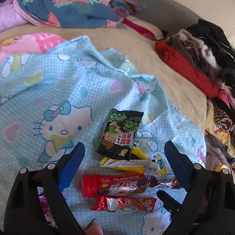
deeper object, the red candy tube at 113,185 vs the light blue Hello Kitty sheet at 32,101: The light blue Hello Kitty sheet.
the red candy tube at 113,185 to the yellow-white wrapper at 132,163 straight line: 5 cm.
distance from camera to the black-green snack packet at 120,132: 16 cm.
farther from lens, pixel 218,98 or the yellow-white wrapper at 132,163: Pixel 218,98.
